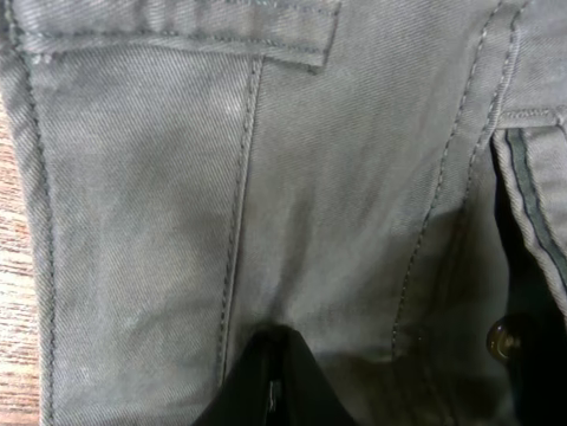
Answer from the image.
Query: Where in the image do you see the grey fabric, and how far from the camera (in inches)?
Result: (173, 213), 3.4 in
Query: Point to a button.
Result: (504, 339)
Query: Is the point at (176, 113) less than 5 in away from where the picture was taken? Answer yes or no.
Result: Yes.
